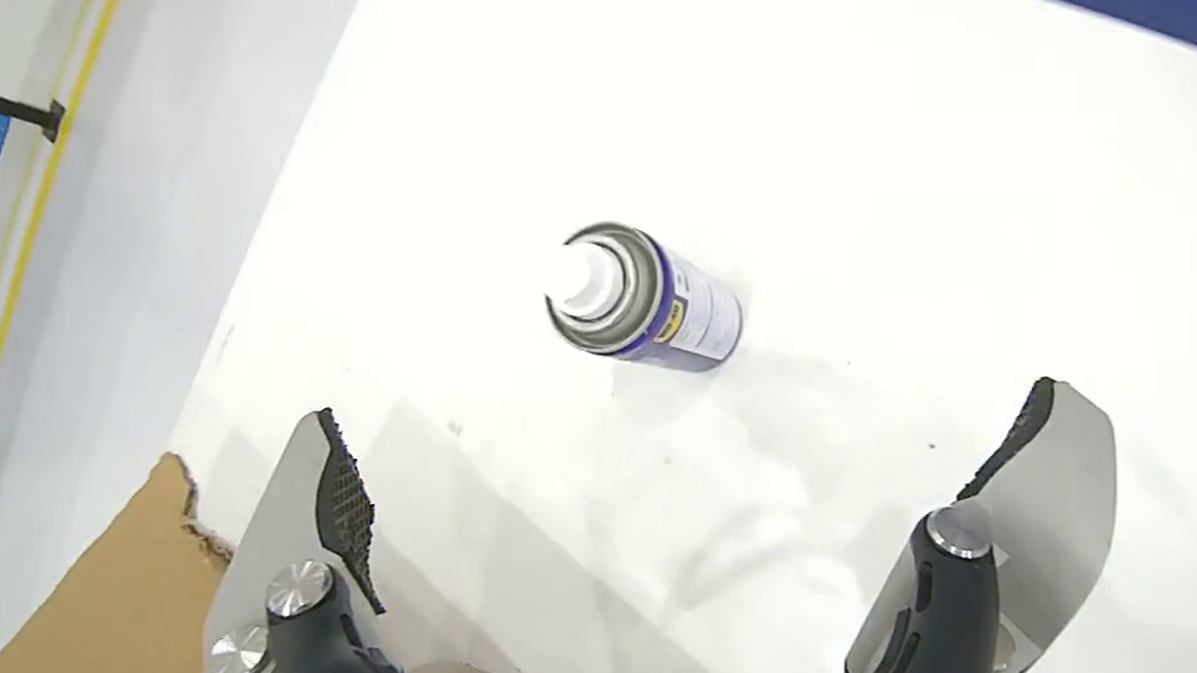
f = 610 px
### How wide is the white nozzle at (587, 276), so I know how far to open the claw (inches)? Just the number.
0.9

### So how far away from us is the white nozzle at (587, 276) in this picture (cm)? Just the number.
18.7

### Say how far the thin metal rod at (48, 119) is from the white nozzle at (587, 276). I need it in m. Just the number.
2.970

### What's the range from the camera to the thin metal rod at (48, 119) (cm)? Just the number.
201.1

